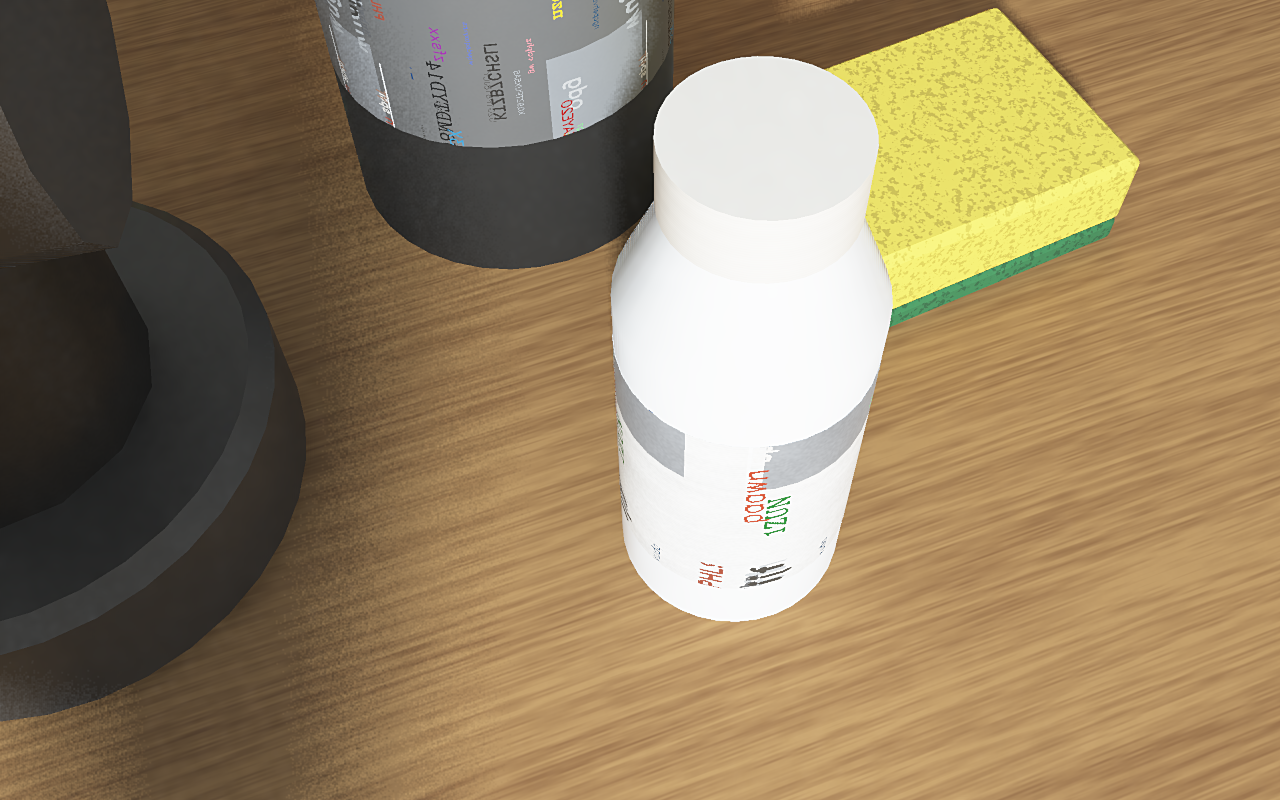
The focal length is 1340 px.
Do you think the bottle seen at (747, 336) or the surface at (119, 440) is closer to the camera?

The bottle seen at (747, 336)

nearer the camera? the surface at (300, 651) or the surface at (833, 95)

The surface at (833, 95)

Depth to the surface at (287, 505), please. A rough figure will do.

10 inches

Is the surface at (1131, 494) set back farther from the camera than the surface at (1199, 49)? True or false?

False

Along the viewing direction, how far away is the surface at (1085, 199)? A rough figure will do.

11 inches

